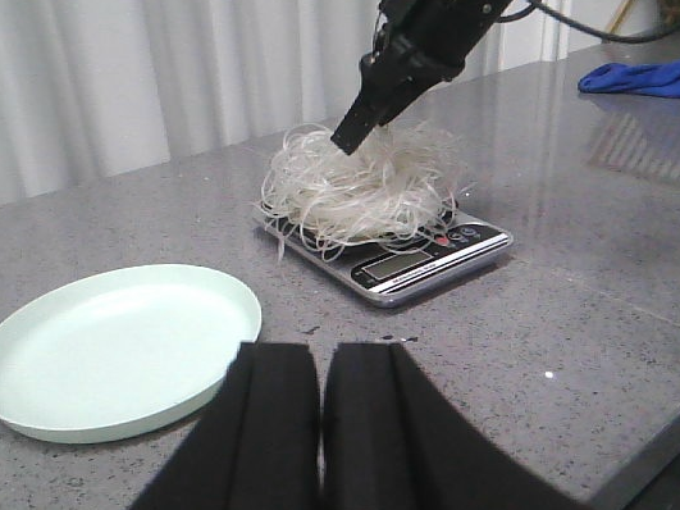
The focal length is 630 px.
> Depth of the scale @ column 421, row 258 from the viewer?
487 mm
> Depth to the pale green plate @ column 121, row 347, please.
435 mm
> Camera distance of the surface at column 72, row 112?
753 mm
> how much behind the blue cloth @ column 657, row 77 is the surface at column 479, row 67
207 mm
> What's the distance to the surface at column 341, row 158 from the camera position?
503 mm
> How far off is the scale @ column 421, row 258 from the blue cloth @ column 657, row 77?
661 mm
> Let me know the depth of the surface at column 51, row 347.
439 mm
